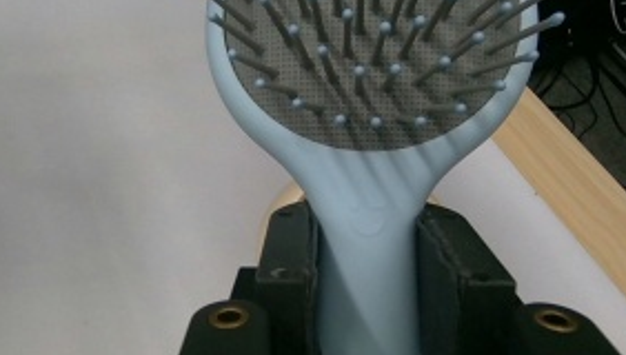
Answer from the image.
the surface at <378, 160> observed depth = 9 centimetres
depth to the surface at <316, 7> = 9 centimetres
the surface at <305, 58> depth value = 9 centimetres
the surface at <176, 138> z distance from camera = 37 centimetres
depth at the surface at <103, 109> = 37 centimetres
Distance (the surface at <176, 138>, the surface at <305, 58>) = 29 centimetres
